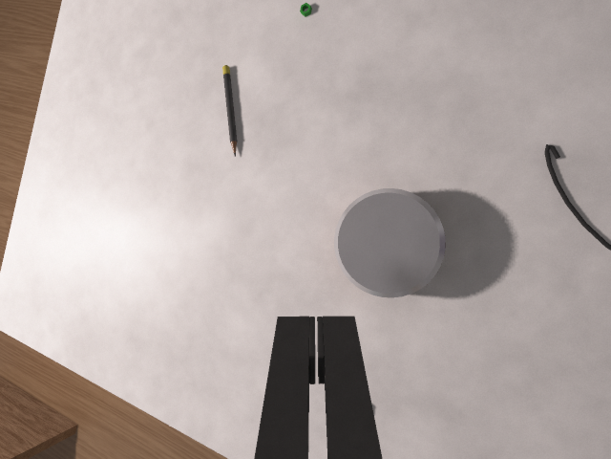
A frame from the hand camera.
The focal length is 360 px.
What depth would a depth sensor at the camera report for the pen?
36.1 cm
how much further does the gripper need to advance to be level with the nut
28.1 cm
Need to align with the nut: what's my horizontal and vertical correction?
left by 1.1 cm and up by 16.1 cm
If the end effector travels 26 cm straight along where it's pointed, does it stop short of the spot at column 399, row 230? Answer yes or no.
no
From the tips of the fingers, how far forward along the approach axis is the can?
14.6 cm
Please say whether the pen lies to the right of the robot's hand. Answer yes or no.
no
